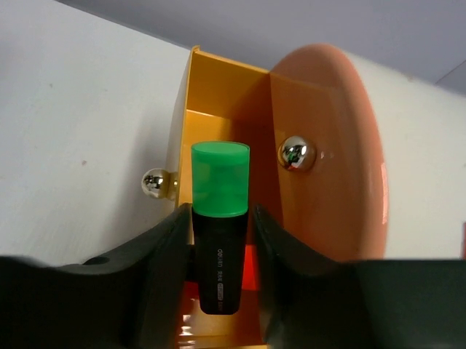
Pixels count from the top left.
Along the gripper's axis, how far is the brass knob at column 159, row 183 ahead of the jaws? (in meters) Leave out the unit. 0.05
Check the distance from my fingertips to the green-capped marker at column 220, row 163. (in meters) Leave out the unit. 0.04
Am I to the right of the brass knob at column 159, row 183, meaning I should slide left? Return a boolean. True
